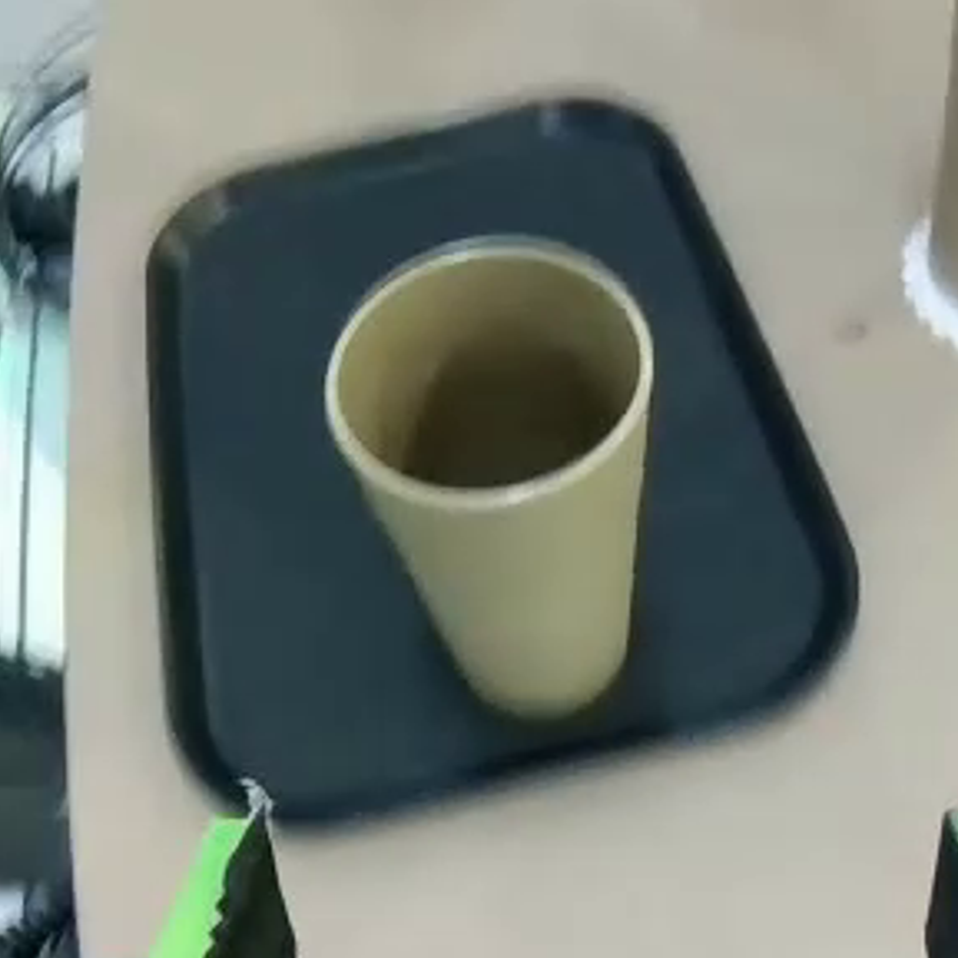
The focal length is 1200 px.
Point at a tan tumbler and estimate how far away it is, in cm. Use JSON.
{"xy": [488, 386], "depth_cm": 37.4}
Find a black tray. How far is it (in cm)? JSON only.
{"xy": [313, 681], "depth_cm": 44.4}
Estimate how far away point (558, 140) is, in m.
0.59
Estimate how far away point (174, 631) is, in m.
0.45
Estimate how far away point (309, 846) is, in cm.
41.1
